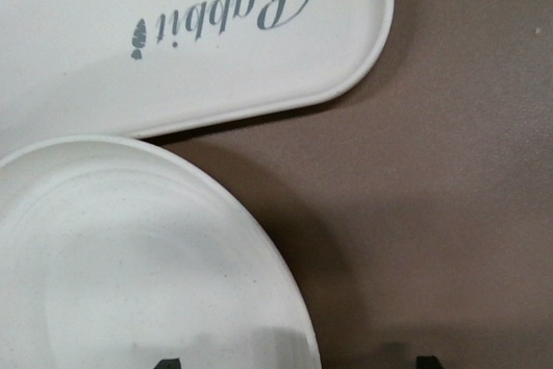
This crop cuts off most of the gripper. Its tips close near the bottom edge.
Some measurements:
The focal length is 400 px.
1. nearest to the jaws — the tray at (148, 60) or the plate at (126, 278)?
the plate
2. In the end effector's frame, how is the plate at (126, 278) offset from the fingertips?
8.4 cm left, 2.8 cm up, 3.1 cm forward
